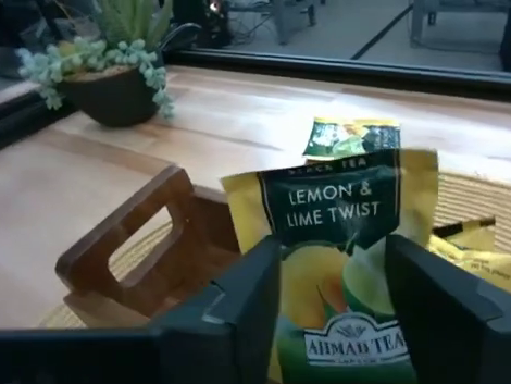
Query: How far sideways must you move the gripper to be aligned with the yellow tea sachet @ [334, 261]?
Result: left 0.3 cm
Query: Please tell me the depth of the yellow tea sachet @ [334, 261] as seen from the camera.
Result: approx. 10.0 cm
